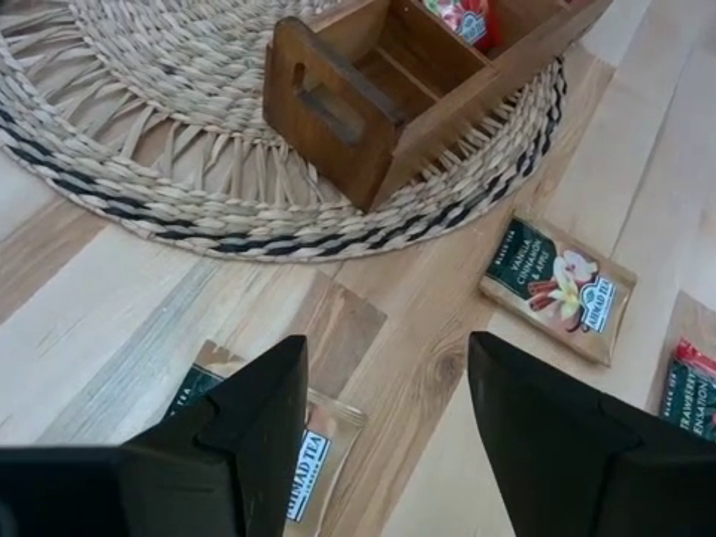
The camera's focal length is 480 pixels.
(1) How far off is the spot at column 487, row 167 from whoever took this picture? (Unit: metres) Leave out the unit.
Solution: 0.274
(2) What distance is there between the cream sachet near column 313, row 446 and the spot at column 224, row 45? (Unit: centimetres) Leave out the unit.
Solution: 21.8
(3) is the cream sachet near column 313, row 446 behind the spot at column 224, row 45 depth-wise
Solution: no
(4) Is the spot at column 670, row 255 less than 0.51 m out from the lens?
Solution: yes
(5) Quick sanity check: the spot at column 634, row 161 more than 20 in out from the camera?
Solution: no
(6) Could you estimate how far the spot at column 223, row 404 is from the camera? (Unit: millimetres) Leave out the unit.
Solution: 71
